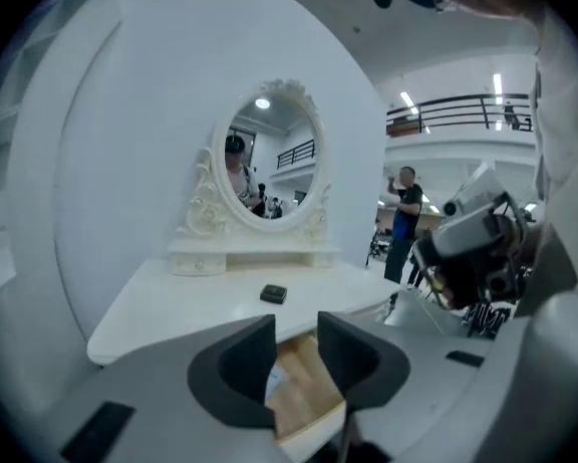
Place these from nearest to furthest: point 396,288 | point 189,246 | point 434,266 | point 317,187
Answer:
point 434,266 < point 189,246 < point 396,288 < point 317,187

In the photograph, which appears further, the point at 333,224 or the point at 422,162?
the point at 422,162

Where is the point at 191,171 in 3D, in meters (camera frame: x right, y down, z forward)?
(-0.357, -0.222, 0.487)

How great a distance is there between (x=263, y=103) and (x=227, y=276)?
0.707 metres

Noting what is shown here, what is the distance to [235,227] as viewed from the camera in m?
0.582

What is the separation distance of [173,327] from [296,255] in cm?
55.6

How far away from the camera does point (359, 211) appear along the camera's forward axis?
951mm

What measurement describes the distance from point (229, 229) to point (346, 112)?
91.5 cm

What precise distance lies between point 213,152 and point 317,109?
1.742 feet

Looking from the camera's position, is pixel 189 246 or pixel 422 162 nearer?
pixel 189 246

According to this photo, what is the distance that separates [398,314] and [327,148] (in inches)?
74.94

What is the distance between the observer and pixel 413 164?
85.92 inches

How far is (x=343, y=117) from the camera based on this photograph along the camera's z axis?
0.737 m

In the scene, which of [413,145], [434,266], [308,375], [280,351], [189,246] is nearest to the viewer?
[434,266]

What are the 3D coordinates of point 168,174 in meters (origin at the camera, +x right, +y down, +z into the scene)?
(-0.435, -0.209, 0.454)

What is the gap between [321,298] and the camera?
1.373 ft

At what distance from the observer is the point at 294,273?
1.913ft

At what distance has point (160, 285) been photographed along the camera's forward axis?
33.3cm

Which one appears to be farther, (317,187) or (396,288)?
(317,187)

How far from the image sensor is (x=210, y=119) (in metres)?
0.470

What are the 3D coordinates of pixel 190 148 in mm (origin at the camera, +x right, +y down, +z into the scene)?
(-362, -307, 468)

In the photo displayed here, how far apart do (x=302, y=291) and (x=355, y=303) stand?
0.167m

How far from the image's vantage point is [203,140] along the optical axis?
0.480 metres
